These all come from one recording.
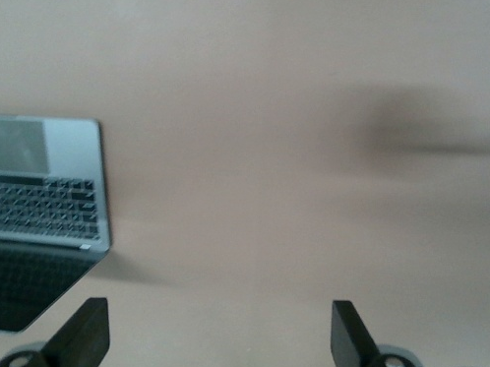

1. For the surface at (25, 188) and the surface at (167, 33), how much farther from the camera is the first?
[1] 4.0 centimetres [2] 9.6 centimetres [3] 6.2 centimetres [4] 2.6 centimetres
2
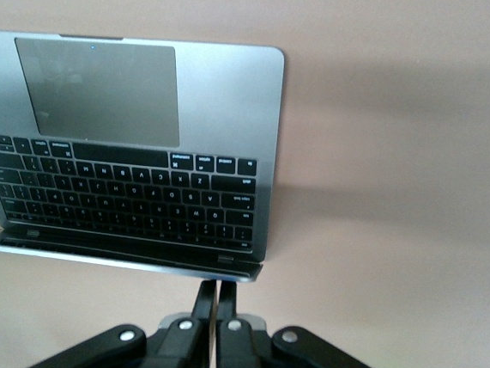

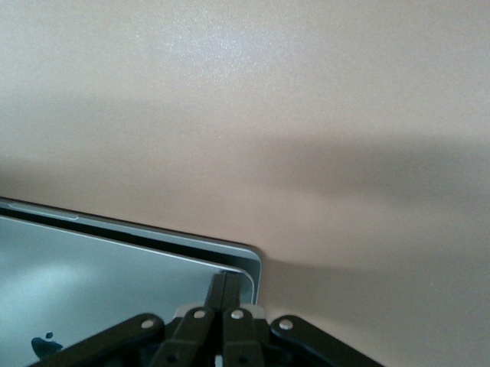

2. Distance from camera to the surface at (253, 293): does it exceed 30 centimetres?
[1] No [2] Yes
1
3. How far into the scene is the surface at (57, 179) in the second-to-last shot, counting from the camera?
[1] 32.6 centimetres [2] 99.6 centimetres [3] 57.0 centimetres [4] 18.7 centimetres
1
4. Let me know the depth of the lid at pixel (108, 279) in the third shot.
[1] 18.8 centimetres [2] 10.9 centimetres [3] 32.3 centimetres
1
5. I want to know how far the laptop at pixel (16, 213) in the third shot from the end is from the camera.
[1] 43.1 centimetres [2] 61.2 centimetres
2
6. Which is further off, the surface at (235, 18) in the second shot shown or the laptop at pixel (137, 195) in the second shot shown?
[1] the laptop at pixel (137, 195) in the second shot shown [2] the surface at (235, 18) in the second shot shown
1
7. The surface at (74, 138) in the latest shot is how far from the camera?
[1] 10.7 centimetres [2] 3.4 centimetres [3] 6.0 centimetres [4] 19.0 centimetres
4
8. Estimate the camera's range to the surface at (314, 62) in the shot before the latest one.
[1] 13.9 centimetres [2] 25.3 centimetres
2
